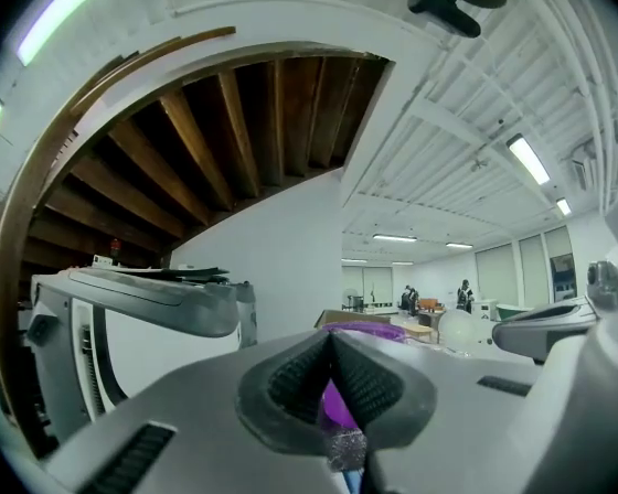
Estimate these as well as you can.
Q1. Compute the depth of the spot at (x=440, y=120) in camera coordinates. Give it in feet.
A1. 3.0 ft

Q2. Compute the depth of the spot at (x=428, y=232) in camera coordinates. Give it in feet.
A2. 11.5 ft

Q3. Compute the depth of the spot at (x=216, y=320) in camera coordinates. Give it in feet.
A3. 1.2 ft

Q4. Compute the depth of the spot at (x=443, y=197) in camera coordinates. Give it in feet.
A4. 7.3 ft

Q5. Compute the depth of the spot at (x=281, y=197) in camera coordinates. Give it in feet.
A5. 5.5 ft

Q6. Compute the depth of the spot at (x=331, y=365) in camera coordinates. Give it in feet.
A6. 0.3 ft

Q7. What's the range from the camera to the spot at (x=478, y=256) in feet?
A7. 11.7 ft

